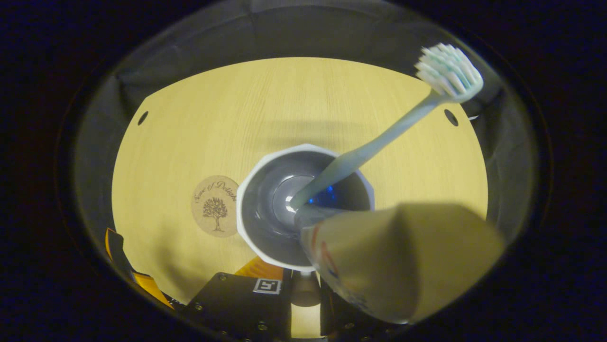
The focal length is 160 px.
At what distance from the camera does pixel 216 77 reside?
0.760 feet

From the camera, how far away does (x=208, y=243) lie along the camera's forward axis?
0.166m

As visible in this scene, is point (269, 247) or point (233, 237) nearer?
point (269, 247)

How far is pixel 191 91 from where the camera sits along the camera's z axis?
0.734 feet

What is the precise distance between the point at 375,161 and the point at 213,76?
0.404 metres

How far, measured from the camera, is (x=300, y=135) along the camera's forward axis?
197 mm

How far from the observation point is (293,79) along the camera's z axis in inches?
8.70

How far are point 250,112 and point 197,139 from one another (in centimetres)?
10.3

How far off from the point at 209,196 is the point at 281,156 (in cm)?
15.7

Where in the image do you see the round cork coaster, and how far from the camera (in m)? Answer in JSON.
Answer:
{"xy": [216, 205], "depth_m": 0.176}

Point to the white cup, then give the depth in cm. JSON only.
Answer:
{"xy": [246, 223], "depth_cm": 8.2}

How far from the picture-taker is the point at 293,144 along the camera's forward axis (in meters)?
0.195

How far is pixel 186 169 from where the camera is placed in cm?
18.7

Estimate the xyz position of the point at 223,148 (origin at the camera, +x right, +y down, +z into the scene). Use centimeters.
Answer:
(-11.8, -4.4, 19.4)

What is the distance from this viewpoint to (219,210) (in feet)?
0.575

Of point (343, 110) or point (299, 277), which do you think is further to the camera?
point (343, 110)

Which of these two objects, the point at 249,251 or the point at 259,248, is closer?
the point at 259,248

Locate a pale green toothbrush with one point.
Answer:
(379, 142)

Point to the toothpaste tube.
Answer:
[403,256]

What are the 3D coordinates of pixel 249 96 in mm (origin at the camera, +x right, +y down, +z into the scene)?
(-94, -153, 213)

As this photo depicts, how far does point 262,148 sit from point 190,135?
0.477 ft
